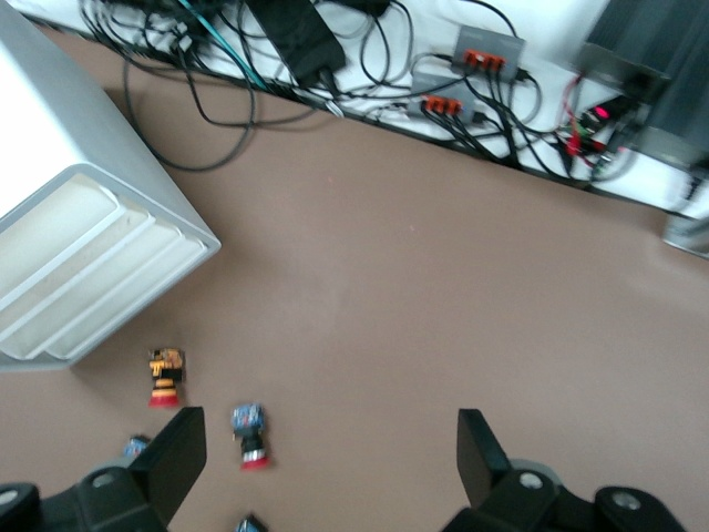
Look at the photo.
the spot at (x=26, y=67) compared to the spot at (x=130, y=311), nearer: spot at (x=26, y=67)
sensor-to-spot at (x=607, y=236) distance (m): 0.576
the spot at (x=325, y=469) camera depth (m): 0.556
the spot at (x=191, y=177) distance from viewpoint (m): 0.649
depth at the spot at (x=531, y=178) (m): 0.599
estimated 3D distance, the spot at (x=191, y=177) to the spot at (x=26, y=67) (m): 0.257
